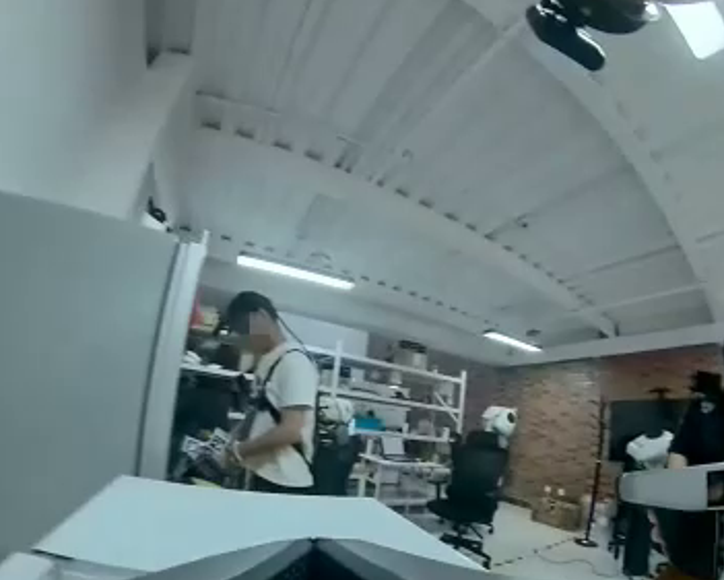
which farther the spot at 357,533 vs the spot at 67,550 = The spot at 357,533
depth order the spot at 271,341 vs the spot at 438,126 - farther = The spot at 438,126
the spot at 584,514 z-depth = 2.99 meters
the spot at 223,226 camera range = 3.15 meters
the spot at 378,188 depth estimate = 2.50 meters
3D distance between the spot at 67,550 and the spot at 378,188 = 2.60 meters
